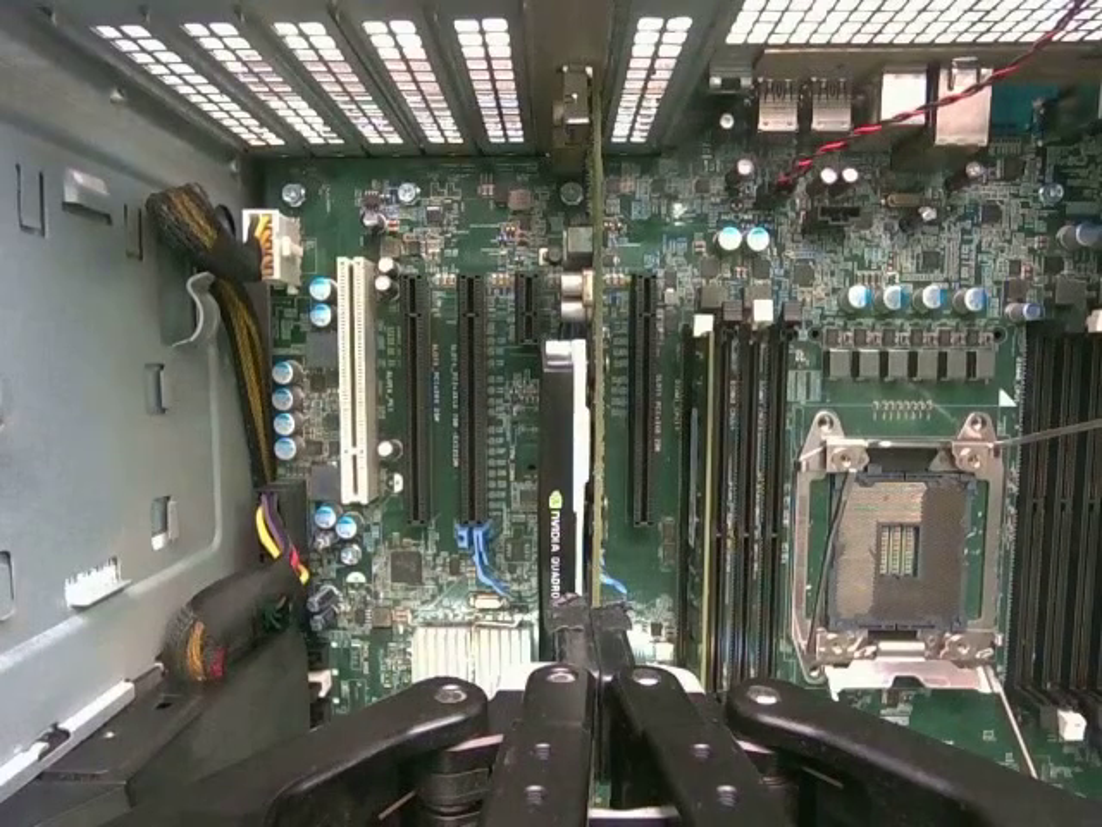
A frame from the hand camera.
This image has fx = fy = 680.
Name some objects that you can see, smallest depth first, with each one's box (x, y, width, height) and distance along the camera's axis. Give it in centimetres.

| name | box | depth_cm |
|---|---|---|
| black cable bundle | [146, 183, 128, 305] | 17.7 |
| black cable bundle | [162, 557, 143, 125] | 18.8 |
| blue cable | [455, 525, 53, 71] | 24.5 |
| green motherboard | [267, 131, 835, 639] | 24.6 |

